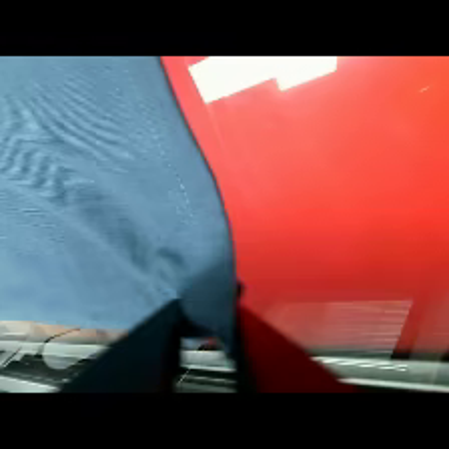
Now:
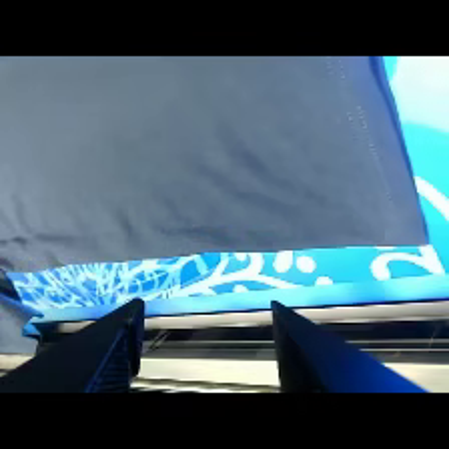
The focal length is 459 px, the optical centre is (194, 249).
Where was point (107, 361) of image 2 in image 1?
on the gripper
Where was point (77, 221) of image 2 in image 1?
out of view
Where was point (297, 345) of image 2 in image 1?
on the gripper
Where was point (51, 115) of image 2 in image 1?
out of view
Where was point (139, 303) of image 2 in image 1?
on the gripper
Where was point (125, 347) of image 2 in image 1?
on the gripper
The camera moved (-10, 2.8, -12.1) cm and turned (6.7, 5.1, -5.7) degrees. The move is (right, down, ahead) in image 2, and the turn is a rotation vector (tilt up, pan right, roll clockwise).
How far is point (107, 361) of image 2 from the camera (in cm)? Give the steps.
In image 1: it moves with the camera, so can't triangulate
Depth ≈ 12.7 cm
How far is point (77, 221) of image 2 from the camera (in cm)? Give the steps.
In image 1: out of view, so can't triangulate
Depth ≈ 39.2 cm
